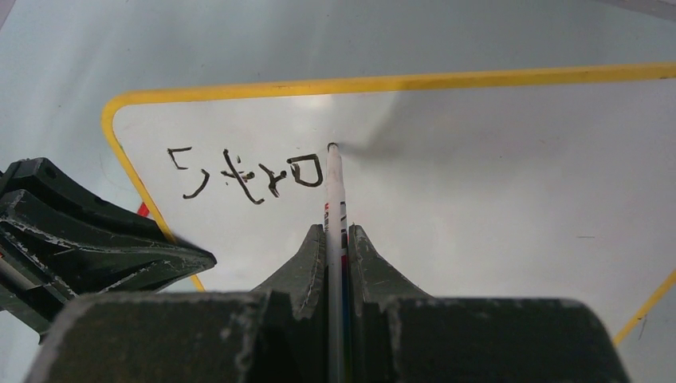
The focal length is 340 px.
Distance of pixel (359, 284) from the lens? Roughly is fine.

About 0.08 metres from the camera.

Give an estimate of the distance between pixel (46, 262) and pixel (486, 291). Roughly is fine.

Estimated: 0.28 metres.

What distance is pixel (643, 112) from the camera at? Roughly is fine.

The depth is 0.16 metres.

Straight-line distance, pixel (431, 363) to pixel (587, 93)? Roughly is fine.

roughly 0.17 metres

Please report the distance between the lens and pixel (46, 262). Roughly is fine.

Its depth is about 0.19 metres.

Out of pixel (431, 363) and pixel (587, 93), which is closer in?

Pixel (431, 363), I think.

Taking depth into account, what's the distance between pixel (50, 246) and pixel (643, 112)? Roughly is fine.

About 0.31 metres.

